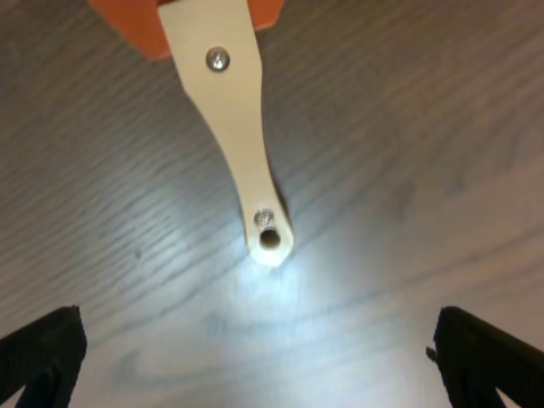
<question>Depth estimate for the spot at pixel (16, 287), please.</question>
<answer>Around 7.8 in.</answer>
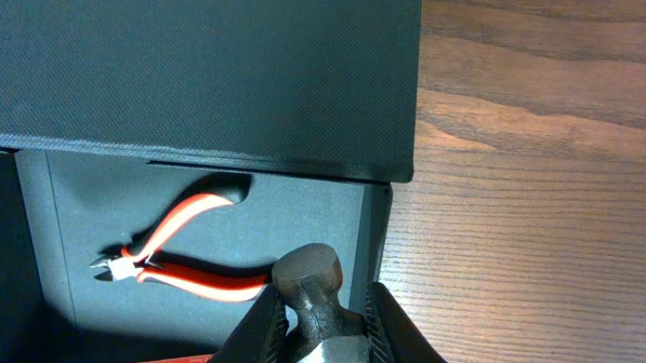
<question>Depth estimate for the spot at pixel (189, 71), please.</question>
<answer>Around 4.2 in.</answer>
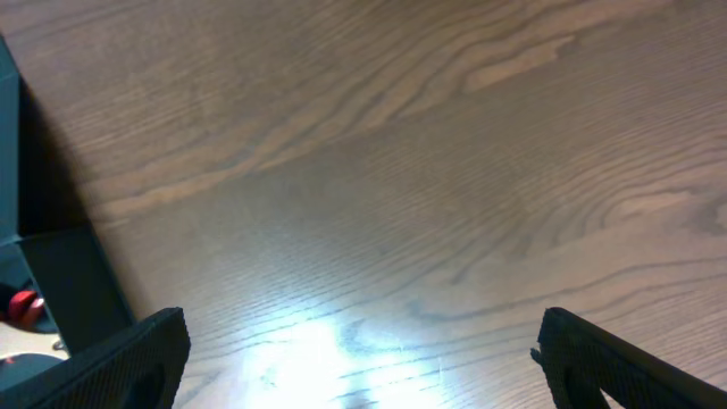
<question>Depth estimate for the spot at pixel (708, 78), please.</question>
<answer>Around 14.4 in.</answer>
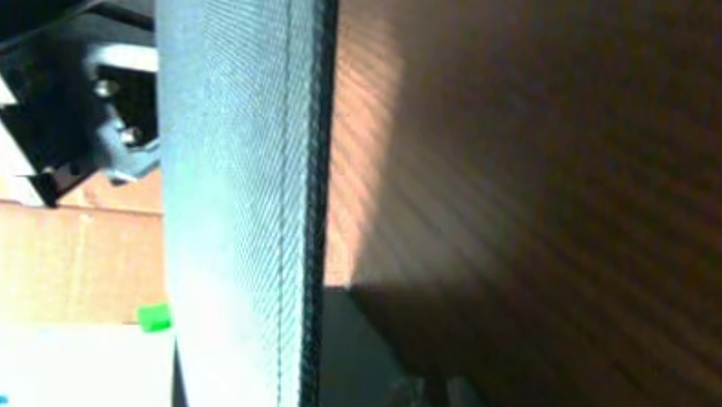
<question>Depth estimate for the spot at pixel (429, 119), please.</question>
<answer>Around 8.6 in.</answer>
